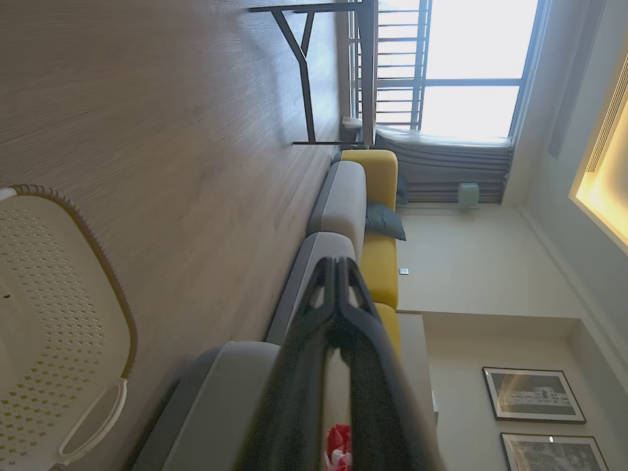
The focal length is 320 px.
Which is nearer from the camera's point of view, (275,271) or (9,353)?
(9,353)

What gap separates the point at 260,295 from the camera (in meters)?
1.36

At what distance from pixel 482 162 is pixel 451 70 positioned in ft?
3.44

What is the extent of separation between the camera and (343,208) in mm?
2105

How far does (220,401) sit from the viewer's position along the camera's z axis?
698 mm

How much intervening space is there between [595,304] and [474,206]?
157.0cm

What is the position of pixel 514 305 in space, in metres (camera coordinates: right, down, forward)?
(1.629, 0.577, 2.461)

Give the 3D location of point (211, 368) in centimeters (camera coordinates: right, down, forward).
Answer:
(-23.4, 30.6, 76.7)

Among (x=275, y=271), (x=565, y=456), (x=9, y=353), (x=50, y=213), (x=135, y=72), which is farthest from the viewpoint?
(x=565, y=456)

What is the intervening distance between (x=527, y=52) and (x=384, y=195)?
207.7cm

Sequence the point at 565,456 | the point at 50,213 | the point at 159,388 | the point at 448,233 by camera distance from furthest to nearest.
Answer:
the point at 448,233, the point at 565,456, the point at 159,388, the point at 50,213

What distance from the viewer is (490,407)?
84.39 inches

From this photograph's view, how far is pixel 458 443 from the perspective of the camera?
1998 millimetres

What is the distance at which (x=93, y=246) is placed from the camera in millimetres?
424

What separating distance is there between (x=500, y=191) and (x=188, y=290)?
3.72 m

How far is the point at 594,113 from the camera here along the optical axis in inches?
95.20

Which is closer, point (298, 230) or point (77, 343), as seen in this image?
point (77, 343)

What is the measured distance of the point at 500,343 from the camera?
8.290 feet

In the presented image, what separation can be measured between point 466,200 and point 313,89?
2.35 metres

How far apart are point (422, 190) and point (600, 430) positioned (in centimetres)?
263.6

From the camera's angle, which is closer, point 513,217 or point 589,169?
point 589,169

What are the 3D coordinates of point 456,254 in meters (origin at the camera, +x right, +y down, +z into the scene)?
(1.391, 0.181, 3.007)

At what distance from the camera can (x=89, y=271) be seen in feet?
1.45
